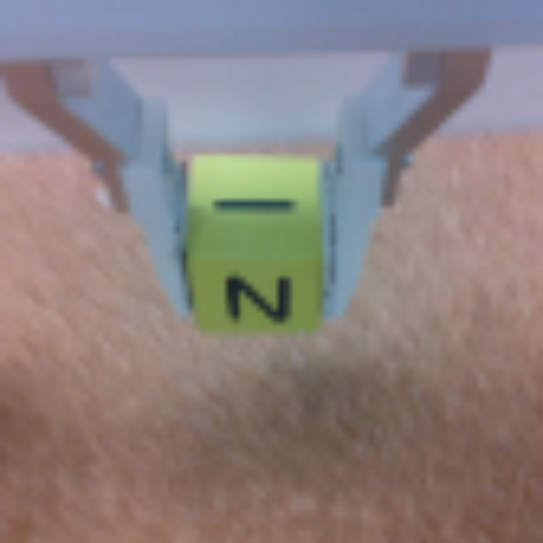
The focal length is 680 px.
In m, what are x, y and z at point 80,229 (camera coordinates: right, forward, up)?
(-0.079, 0.275, 0.017)

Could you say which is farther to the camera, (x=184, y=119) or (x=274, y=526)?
(x=184, y=119)

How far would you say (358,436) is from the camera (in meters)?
0.212

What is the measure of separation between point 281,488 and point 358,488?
2.3cm

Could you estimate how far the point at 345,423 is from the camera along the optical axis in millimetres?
215

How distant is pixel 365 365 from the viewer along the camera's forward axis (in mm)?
229

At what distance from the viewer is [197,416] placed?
219 mm

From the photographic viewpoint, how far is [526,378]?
22.5 centimetres

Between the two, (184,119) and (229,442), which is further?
(184,119)

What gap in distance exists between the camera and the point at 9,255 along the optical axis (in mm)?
266

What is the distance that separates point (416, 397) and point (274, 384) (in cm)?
4.6

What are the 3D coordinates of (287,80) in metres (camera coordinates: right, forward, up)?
(0.004, 0.303, 0.085)

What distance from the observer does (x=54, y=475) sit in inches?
8.14

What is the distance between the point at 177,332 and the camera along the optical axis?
239mm

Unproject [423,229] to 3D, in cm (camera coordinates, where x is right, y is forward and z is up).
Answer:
(5.7, 26.8, 1.7)

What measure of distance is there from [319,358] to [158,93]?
0.146 metres

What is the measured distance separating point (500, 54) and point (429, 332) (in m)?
0.130

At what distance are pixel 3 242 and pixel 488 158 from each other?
8.00 inches

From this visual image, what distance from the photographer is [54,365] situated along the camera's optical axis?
23.1cm

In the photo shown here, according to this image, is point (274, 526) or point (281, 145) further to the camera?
point (281, 145)

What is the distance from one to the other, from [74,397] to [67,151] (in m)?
0.130
